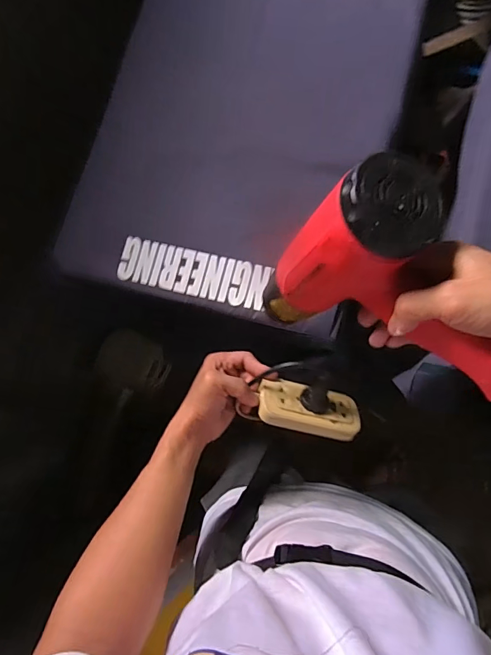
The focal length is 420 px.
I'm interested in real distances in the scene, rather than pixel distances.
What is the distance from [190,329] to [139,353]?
0.182 meters

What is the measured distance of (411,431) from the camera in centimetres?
131.1

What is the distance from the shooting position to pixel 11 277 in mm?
1018

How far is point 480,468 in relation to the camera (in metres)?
1.256

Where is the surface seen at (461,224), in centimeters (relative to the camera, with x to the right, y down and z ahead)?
(30.1, -14.3, 58.7)

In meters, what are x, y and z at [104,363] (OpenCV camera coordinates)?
(-0.447, 0.116, 1.343)

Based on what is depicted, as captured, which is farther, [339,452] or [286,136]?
[339,452]

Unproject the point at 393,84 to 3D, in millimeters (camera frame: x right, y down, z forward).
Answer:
(205, -336, 589)

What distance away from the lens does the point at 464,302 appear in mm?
267

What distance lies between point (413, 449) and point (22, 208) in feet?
4.193

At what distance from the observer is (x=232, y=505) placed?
55.3cm

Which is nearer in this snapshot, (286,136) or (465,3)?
(286,136)

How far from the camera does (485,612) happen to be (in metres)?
1.207

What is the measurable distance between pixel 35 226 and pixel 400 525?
39.91 inches

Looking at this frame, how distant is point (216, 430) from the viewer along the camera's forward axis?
49.2 cm

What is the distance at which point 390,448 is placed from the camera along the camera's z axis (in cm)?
133.9

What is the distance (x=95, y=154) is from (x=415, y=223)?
558 mm

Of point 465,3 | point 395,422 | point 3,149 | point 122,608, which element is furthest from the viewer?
point 395,422

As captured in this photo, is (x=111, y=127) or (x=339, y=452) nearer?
(x=111, y=127)

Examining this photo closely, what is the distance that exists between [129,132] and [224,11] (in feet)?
0.748

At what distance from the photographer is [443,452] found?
4.184 feet

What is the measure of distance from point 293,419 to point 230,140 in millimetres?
414

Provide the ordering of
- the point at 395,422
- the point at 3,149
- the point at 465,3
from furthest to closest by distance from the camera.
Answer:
the point at 395,422, the point at 465,3, the point at 3,149
